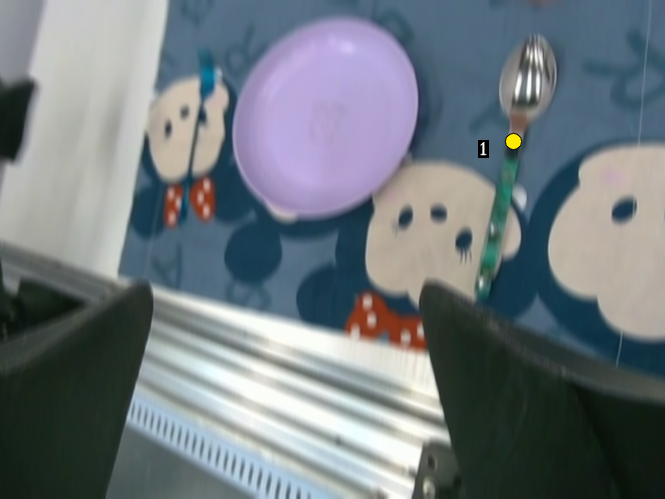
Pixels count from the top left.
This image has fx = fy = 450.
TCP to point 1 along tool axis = 0.212m
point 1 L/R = right
